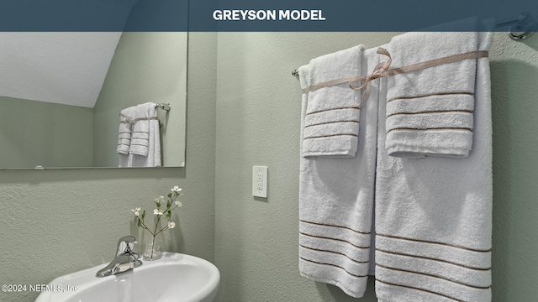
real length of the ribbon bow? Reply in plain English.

15.9cm or so.

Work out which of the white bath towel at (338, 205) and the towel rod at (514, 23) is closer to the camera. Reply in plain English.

The towel rod is closest.

